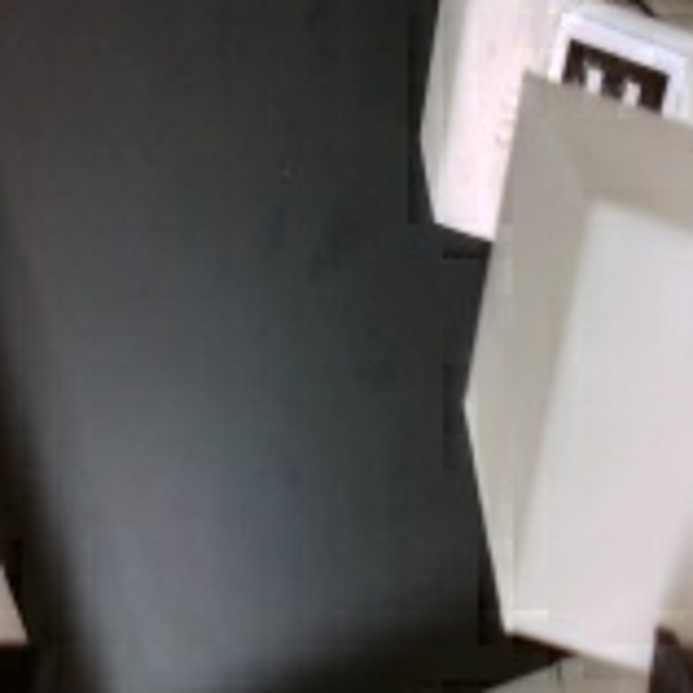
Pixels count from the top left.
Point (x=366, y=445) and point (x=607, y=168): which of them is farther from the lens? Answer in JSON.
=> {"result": "point (x=366, y=445)"}
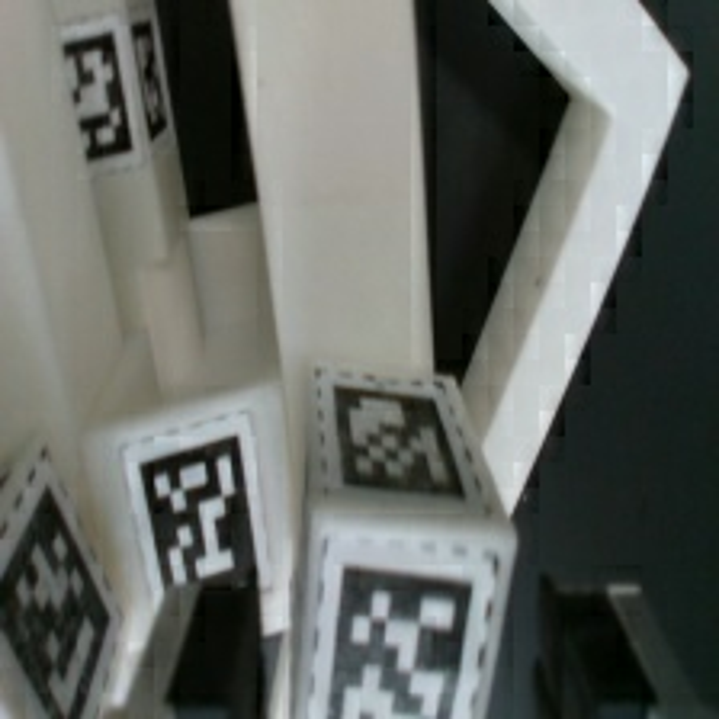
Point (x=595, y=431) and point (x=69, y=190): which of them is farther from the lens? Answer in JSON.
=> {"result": "point (x=595, y=431)"}
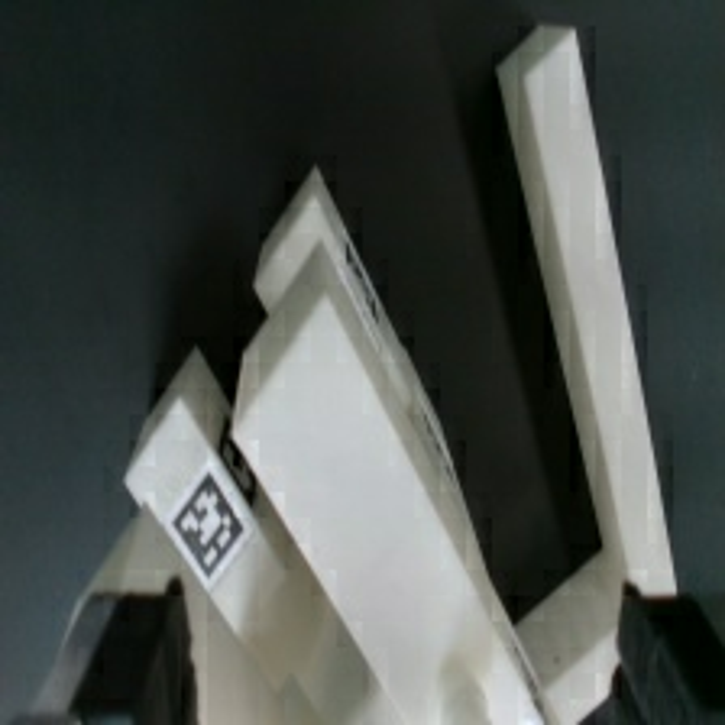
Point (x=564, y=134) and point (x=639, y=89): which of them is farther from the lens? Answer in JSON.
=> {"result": "point (x=639, y=89)"}
